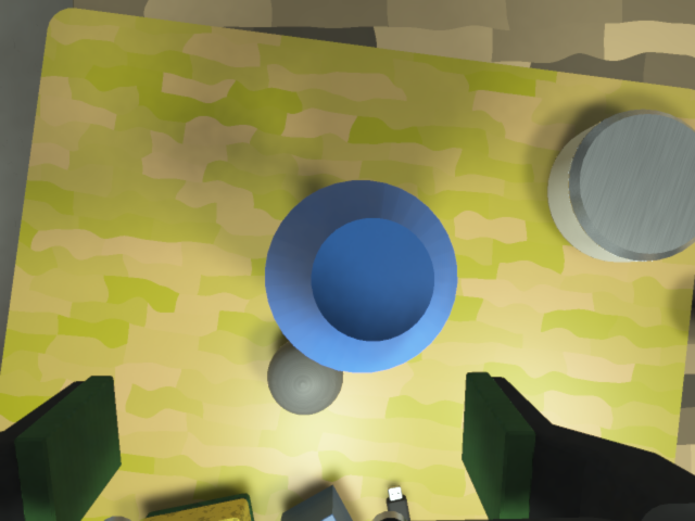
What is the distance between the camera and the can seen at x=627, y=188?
Its depth is about 10.2 inches.
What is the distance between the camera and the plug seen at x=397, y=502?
Its depth is about 11.0 inches.
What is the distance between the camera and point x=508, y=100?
Its depth is about 11.5 inches.
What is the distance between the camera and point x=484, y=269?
Its depth is about 11.5 inches.
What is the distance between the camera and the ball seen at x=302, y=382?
Its depth is about 9.6 inches.
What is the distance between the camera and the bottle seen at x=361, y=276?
Its depth is about 4.5 inches.
